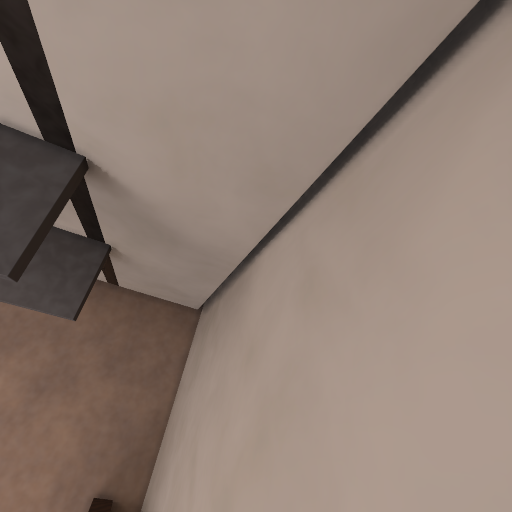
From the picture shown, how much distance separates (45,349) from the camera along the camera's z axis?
1641 mm

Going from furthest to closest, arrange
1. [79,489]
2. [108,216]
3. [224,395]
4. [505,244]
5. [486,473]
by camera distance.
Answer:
1. [79,489]
2. [108,216]
3. [224,395]
4. [505,244]
5. [486,473]

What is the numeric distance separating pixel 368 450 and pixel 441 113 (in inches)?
16.08

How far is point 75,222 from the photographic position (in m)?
1.11

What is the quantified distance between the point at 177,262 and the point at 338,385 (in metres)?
1.02

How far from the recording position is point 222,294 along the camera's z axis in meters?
1.44

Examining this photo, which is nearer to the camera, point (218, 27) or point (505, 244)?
point (505, 244)

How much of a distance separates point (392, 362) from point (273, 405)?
0.965 feet

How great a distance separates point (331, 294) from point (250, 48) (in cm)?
39.4

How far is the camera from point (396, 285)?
33.2cm

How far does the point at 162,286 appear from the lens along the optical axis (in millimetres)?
1674

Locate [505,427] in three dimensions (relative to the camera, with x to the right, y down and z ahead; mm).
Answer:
(171, 118, 192)

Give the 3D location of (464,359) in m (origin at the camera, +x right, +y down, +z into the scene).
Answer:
(0.173, 0.086, 0.232)

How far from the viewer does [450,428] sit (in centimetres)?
22.5

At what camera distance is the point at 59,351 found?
1.66m

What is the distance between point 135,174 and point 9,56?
30.5 cm

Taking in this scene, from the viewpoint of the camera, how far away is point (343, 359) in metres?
0.38

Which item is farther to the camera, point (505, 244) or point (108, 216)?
point (108, 216)

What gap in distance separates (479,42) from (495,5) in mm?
44

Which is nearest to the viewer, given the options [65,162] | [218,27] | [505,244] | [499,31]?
[505,244]

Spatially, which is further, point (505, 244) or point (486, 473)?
point (505, 244)

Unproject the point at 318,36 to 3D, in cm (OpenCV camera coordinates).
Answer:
(8.5, -29.8, 38.2)

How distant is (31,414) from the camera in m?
1.52
